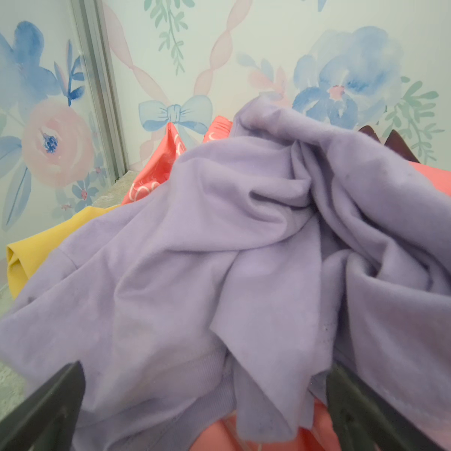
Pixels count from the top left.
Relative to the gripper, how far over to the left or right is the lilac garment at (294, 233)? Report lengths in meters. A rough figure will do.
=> right: 0.05m
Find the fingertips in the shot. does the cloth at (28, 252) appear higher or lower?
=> higher
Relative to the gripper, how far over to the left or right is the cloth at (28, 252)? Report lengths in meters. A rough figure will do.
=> left: 0.13m
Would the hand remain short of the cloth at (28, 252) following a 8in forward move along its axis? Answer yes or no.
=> no
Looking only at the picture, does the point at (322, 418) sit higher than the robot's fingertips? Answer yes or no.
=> no
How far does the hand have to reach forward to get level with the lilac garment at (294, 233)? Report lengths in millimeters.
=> approximately 61mm
